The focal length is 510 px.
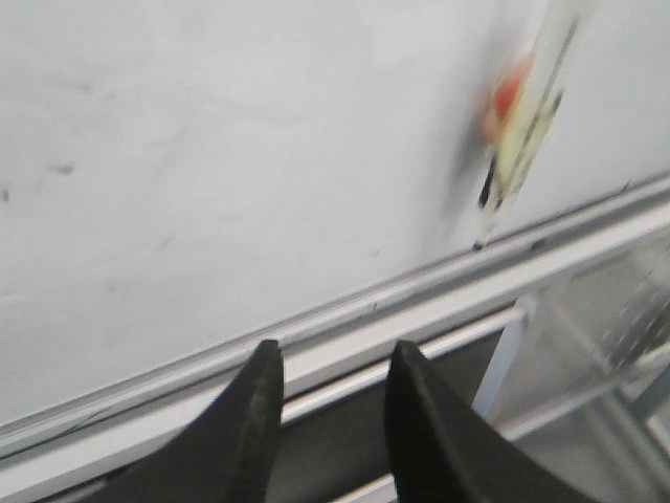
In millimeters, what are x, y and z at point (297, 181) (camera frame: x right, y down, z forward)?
(-15, -19, 198)

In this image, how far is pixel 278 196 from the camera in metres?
0.20

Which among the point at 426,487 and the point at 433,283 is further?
the point at 433,283

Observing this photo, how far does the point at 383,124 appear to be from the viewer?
7.74 inches

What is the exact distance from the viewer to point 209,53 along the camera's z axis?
0.15 m

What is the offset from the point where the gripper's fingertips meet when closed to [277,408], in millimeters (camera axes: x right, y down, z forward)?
(-11, 2, -13)

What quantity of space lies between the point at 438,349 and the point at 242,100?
0.852 feet

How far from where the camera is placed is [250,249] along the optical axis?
21.4 cm

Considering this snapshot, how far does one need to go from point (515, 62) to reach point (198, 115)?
125mm

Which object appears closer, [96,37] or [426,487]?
[426,487]

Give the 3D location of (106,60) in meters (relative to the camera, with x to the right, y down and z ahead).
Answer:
(-0.061, -0.046, 0.139)

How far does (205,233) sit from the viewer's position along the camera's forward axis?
0.20 meters

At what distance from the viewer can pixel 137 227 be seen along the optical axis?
18.2 centimetres

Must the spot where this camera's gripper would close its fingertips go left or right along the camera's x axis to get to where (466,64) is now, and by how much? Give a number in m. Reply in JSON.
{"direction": "right", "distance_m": 0.049}

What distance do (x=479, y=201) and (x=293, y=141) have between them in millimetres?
98

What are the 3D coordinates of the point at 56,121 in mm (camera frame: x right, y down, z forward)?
(-78, -30, 145)

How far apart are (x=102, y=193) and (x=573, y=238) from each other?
298mm

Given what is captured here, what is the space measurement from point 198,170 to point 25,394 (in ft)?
0.42

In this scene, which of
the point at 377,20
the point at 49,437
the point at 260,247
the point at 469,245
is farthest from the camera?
the point at 469,245

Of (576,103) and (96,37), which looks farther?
(576,103)

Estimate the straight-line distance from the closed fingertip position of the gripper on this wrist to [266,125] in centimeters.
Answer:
9.3

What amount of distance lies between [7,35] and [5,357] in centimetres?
13.0

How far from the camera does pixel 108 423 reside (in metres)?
0.27

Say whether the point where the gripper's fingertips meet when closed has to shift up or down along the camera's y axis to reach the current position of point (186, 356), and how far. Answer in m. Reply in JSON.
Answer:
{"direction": "down", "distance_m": 0.027}

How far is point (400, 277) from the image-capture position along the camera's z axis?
0.913 ft

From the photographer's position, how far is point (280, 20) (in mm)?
151

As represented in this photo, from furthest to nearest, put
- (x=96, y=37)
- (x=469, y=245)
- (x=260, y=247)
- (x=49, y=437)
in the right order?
1. (x=469, y=245)
2. (x=49, y=437)
3. (x=260, y=247)
4. (x=96, y=37)
